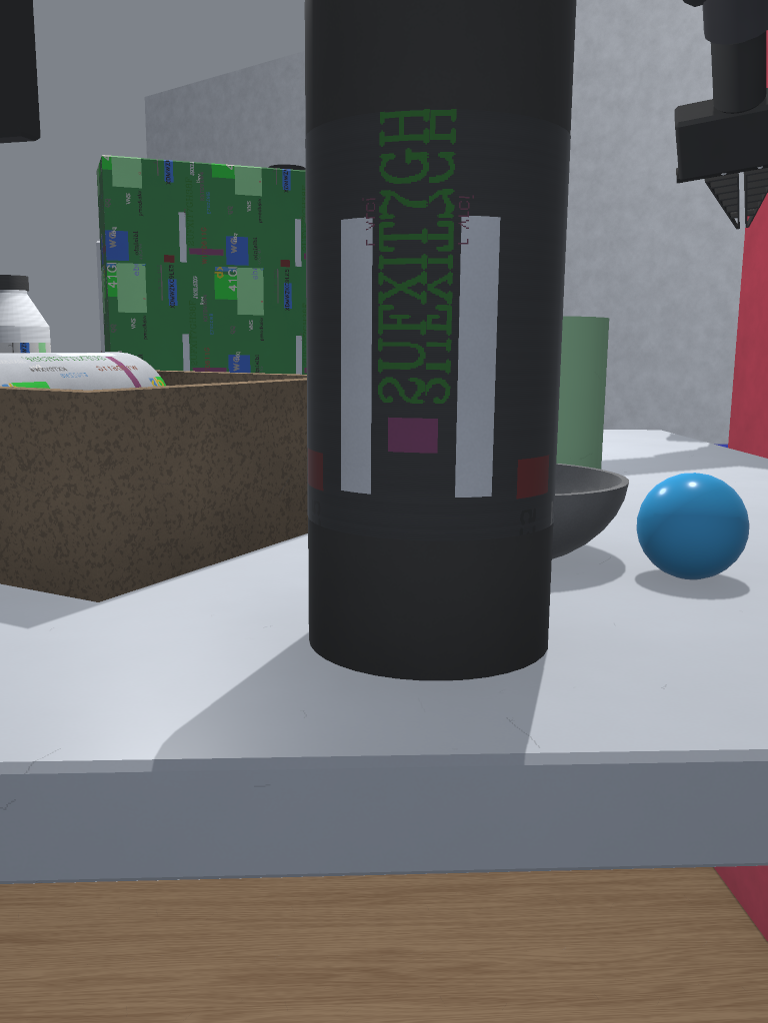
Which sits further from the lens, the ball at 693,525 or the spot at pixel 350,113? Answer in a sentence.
Between the spot at pixel 350,113 and the ball at 693,525, the more distant from the lens is the ball at 693,525.
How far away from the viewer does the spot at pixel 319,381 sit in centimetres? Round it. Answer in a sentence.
Seen from the camera, the spot at pixel 319,381 lies at a depth of 26 cm.
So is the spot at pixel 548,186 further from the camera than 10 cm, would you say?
yes
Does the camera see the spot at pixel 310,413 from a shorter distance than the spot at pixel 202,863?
no
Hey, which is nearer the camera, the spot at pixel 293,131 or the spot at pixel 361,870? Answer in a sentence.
The nearer to the camera, of the spot at pixel 293,131 and the spot at pixel 361,870, is the spot at pixel 361,870.
